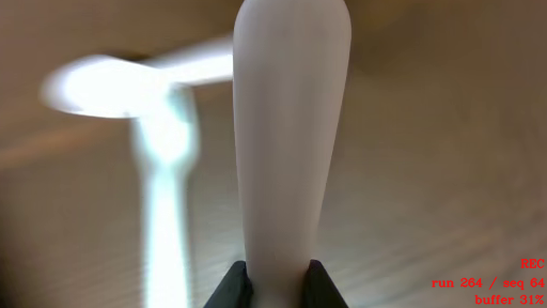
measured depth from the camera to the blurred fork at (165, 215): 21.9 cm.
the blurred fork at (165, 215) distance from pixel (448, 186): 17.5 cm.
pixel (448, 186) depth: 20.6 cm.
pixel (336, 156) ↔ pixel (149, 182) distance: 11.6 cm.
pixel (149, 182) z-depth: 21.7 cm.
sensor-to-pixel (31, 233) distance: 22.7 cm.
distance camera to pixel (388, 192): 20.8 cm.
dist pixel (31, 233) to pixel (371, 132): 22.8 cm.
